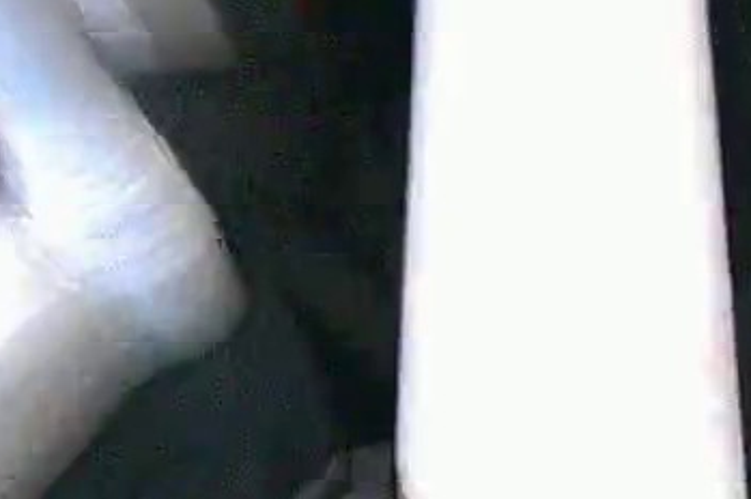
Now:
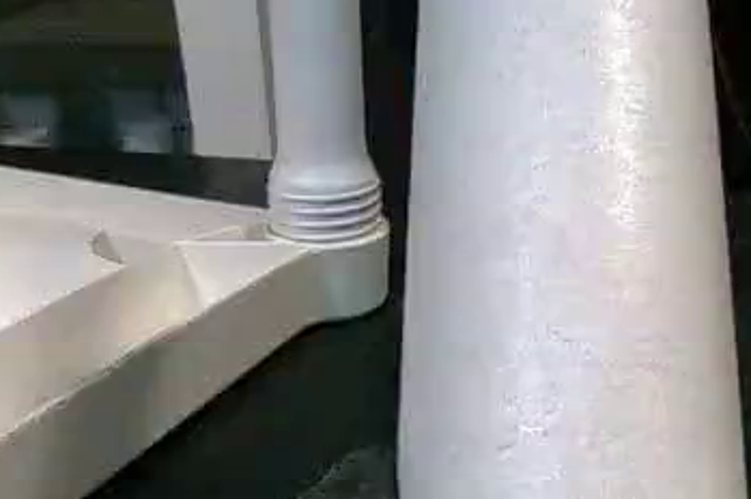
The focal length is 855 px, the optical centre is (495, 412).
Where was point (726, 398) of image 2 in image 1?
moved
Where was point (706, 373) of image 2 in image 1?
moved
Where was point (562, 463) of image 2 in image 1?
moved
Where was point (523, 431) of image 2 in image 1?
moved
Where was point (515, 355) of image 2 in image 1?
moved
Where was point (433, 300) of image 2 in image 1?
moved
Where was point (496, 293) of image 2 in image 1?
moved
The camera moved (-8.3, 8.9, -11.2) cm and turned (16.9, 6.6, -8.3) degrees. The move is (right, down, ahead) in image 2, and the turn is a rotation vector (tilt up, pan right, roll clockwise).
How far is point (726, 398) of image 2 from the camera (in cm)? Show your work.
Same point in image 1: it moved, so can't triangulate
Estimated depth ≈ 9.8 cm
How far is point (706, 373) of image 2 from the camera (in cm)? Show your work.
Same point in image 1: it moved, so can't triangulate
Estimated depth ≈ 9.6 cm
